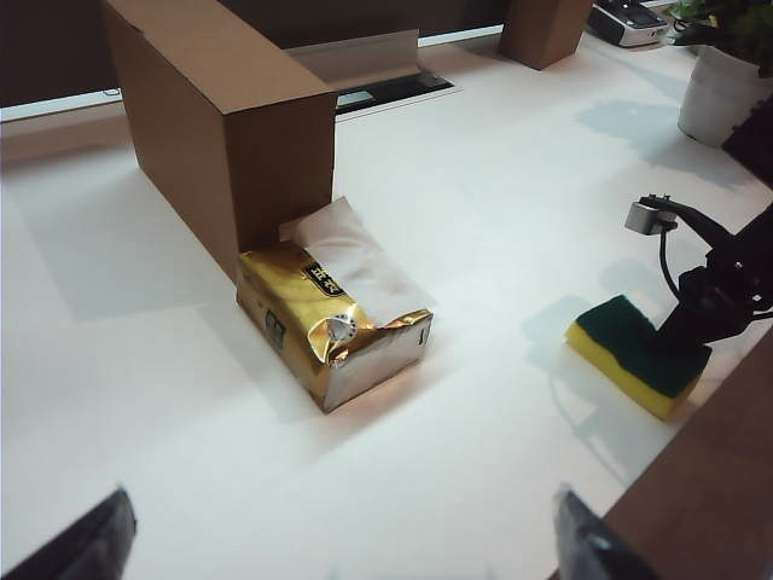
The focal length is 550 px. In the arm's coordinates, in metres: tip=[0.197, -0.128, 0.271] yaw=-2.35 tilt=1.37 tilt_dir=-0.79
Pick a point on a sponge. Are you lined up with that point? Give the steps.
Sponge: pixel (637, 353)
Going straight down, the gripper lands: below the image
Error right in the image ≈ 0.229 m
Error up in the image ≈ 0.276 m
Image right, in the arm's axes = (cos(yaw), sin(yaw)) = (cos(-2.35), sin(-2.35)) = (-0.703, -0.711)
Image up, in the arm's axes = (-sin(yaw), cos(yaw)) = (0.711, -0.703)
Move = error right * image right + error up * image up = 0.229 * (-0.703, -0.711) + 0.276 * (0.711, -0.703) = (0.035, -0.357) m
Goal = tip + move = (0.197, -0.128) + (0.035, -0.357) = (0.232, -0.485) m
Length of the move = sqrt(0.035^2 + (-0.357)^2) = 0.359 m
Lined up (within 0.02 m)? 0.359 >= 0.02, so no
